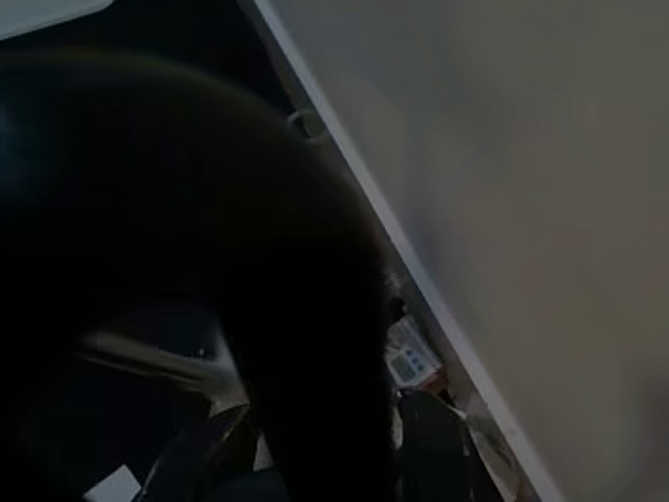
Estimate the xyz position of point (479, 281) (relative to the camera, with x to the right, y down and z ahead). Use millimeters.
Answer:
(110, 23, 576)

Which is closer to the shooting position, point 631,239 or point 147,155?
point 147,155

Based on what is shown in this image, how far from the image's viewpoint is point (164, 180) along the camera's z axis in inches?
2.06

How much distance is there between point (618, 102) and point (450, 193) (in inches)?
9.90

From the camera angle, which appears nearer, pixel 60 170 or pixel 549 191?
pixel 60 170

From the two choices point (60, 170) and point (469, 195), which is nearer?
point (60, 170)

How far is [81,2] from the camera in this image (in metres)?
1.122

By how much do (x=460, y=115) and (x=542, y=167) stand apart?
9.9 centimetres

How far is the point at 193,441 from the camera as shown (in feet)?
0.349

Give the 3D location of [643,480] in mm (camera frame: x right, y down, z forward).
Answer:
(180, 133, 428)

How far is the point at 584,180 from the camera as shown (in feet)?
1.193

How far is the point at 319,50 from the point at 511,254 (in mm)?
387

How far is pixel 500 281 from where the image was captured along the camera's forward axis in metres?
0.533

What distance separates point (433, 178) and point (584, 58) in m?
0.265

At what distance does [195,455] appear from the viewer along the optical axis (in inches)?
3.82

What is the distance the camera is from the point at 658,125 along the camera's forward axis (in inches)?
11.48

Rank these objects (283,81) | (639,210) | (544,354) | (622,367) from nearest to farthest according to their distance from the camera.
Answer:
1. (639,210)
2. (622,367)
3. (544,354)
4. (283,81)

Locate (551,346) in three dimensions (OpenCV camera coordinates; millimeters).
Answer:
(139, 61, 482)

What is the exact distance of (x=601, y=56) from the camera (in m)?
0.312

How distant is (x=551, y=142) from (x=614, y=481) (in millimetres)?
230

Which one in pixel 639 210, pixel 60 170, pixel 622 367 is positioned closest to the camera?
pixel 60 170

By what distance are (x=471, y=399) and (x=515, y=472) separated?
77 millimetres

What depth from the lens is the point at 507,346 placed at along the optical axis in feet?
1.864
